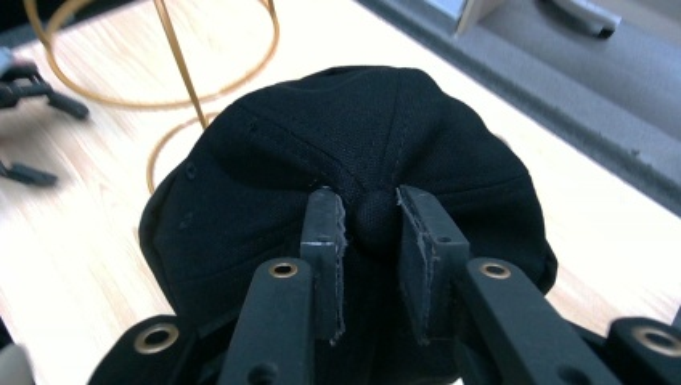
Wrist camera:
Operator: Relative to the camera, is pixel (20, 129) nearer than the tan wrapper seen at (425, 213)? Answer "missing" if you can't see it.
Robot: missing
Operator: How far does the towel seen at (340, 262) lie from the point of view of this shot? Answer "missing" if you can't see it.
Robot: missing
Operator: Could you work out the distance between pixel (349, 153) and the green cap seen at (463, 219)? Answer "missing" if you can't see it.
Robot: missing
